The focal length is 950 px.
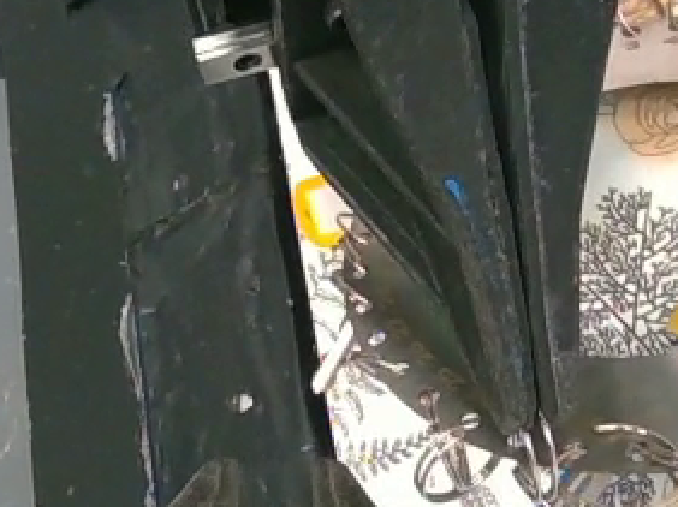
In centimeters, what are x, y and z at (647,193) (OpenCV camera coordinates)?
(8.0, -1.5, 25.4)

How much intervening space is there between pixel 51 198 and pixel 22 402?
0.270ft

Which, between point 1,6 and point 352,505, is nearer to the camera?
point 352,505

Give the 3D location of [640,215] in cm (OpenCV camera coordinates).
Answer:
(7.8, -0.9, 25.3)

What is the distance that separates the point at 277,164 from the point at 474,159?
0.177m

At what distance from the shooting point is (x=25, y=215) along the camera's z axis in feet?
1.250

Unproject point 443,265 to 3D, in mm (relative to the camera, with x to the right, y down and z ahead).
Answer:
(19, 3, 179)

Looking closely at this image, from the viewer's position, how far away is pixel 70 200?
36.9 centimetres

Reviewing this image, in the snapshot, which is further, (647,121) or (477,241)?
(647,121)

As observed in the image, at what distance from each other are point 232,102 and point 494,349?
0.203m

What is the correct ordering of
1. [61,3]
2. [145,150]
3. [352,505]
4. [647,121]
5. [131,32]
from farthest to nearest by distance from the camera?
[61,3], [131,32], [145,150], [647,121], [352,505]

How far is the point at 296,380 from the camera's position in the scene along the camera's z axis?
29.4cm

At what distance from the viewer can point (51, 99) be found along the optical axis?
0.394 meters

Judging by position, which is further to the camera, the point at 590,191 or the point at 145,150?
the point at 145,150

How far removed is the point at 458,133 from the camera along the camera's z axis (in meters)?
0.149

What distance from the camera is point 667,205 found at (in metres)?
0.251

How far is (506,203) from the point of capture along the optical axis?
0.509 ft

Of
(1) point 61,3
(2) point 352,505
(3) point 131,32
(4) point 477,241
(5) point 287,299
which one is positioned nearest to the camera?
(2) point 352,505

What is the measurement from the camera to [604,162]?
0.263 meters

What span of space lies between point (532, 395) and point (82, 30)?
29.1cm

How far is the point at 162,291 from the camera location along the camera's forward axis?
0.332 metres

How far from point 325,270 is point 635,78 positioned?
104 millimetres

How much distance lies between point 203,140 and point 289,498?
13.4 cm
